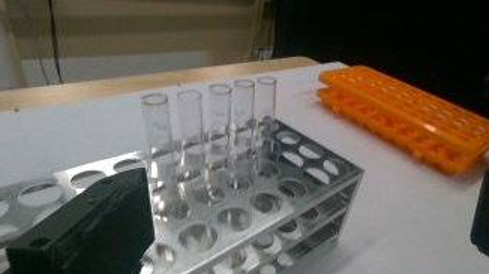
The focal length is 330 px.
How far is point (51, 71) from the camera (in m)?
1.364
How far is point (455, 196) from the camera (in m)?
0.367
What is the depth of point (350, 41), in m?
1.405
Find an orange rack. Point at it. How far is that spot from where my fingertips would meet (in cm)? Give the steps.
Where the fingertips would meet: pixel (306, 179), depth ≈ 11.2 cm
Orange rack: pixel (446, 135), depth ≈ 38.3 cm
Ahead = object depth - fingertip depth = 38.3 - 11.2 = 27.1 cm
Right of the fingertips ≈ 18.9 cm
Down from the fingertips ≈ -4.7 cm
Total distance = √(ahead² + right² + down²) = √(27.1² + 18.9² + (-4.7)²) = 33.4 cm
